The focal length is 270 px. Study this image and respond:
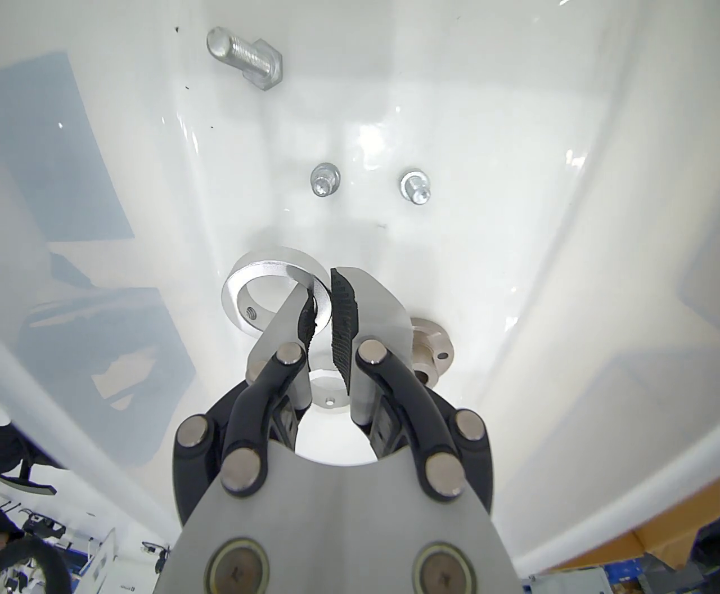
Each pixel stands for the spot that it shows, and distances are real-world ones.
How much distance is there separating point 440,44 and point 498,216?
0.241ft

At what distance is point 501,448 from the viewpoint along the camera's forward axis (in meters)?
0.24

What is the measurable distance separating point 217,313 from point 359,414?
0.12 m

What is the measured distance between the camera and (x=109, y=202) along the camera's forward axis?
13.2 centimetres

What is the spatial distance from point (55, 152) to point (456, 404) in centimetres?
28.9

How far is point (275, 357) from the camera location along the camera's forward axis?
3.47 inches

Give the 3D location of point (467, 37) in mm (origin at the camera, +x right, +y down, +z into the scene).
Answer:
(43, -87, 88)

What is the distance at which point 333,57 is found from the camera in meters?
0.10

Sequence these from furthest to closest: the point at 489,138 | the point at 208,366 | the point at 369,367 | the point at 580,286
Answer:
the point at 208,366, the point at 580,286, the point at 489,138, the point at 369,367

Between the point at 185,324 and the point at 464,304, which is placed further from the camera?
the point at 185,324

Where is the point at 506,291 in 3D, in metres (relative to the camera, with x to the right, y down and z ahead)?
(0.090, 0.004, 0.147)

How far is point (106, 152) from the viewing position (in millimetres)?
118

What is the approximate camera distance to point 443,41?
0.295 feet

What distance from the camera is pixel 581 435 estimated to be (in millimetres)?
195

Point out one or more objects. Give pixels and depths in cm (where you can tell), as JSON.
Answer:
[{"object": "shiny silver metal ring", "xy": [274, 261]}, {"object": "glossy white plastic tray", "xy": [507, 169], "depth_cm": 11.2}, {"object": "flanged metal bushing", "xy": [430, 349], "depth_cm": 15.9}]

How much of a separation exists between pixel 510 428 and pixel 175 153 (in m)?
0.31

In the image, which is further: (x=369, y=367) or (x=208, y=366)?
(x=208, y=366)

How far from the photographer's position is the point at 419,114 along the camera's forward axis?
0.10 metres
